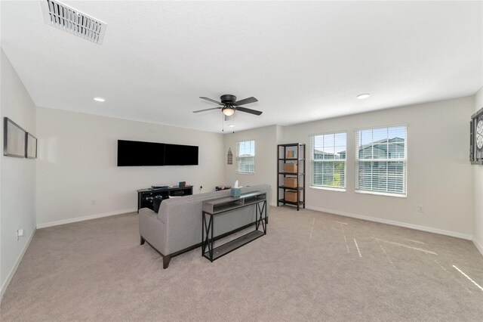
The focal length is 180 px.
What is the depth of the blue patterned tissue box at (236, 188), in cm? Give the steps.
Opposite edges: (236, 179), (236, 197)
Real span ≈ 29.8 cm
Span in pixels = 197 - 179 = 18 px
Distance from the camera = focal length × real span / span in pixels = 180 × 29.8 / 18 = 298.0 cm
